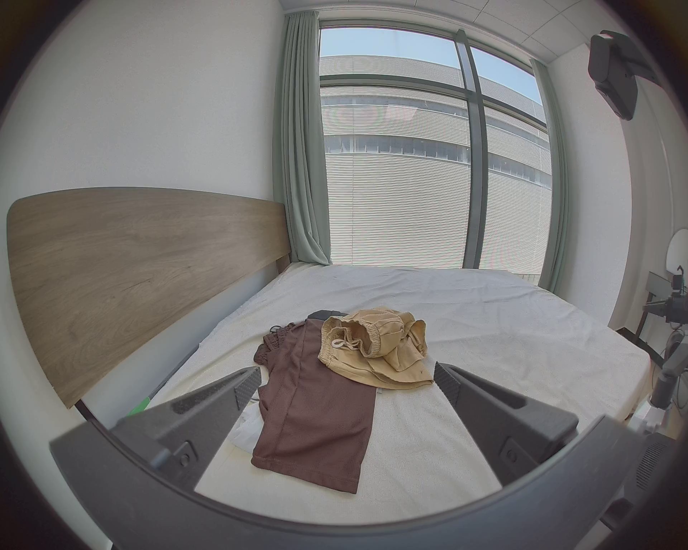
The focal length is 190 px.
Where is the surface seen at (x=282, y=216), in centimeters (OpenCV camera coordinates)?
(-45.3, -43.5, 130.8)

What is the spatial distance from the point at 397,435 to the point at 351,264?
1.37 metres

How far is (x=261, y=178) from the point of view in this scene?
41.37 inches

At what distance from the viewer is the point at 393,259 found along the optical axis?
1.58 metres

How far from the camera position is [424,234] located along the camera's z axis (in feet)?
5.01

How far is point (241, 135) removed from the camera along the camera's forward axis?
764 millimetres

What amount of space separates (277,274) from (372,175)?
107.6cm

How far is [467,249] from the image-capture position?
5.039ft

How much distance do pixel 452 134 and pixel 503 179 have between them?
0.62m

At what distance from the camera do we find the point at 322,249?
1.46 metres

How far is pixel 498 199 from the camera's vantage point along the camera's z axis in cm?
129.7

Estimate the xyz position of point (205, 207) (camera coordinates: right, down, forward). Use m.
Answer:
(-0.503, -0.248, 0.561)

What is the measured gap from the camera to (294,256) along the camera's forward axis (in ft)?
4.77

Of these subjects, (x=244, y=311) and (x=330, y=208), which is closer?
(x=244, y=311)

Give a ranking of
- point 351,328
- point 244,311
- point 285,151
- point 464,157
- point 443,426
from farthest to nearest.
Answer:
point 464,157 > point 285,151 > point 244,311 > point 351,328 > point 443,426

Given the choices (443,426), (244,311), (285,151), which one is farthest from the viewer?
(285,151)

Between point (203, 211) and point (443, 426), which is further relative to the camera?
point (203, 211)

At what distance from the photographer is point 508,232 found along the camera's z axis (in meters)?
1.36

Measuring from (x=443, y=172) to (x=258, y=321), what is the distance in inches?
68.95

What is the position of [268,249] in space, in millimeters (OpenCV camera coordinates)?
(-458, -161, 1096)

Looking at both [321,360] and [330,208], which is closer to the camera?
[321,360]

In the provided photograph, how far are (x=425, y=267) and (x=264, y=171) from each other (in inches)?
58.16

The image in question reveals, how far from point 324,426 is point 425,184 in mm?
1702
